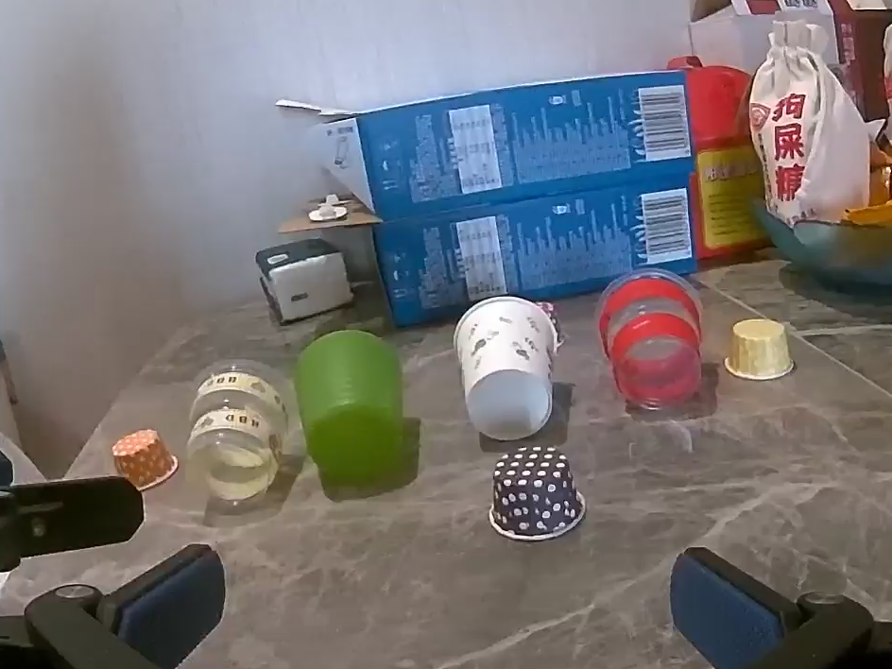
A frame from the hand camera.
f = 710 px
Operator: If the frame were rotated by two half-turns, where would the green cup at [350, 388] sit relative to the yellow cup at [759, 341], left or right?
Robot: Left.
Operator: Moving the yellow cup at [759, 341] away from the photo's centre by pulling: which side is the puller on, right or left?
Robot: Right.
